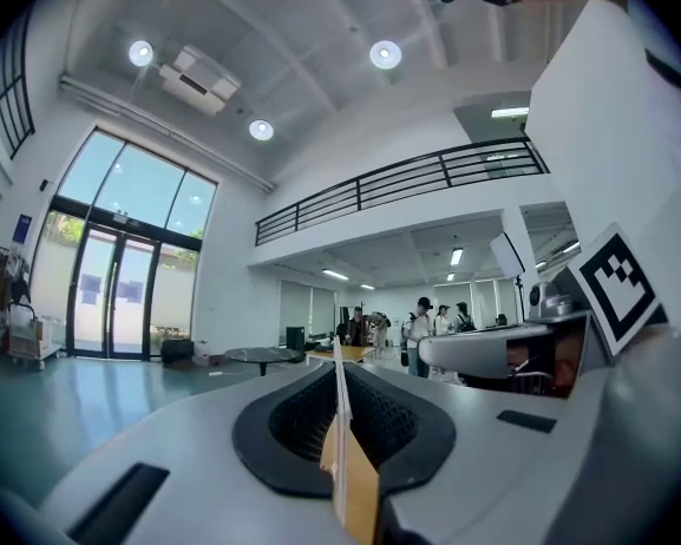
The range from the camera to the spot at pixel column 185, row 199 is 298.0 cm.
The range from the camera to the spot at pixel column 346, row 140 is 329.5 cm.
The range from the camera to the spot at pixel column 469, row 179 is 205.1 cm.
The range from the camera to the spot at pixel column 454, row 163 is 216.4 cm.
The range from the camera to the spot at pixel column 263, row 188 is 432.9 cm.
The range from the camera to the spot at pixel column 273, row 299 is 452.5 cm.
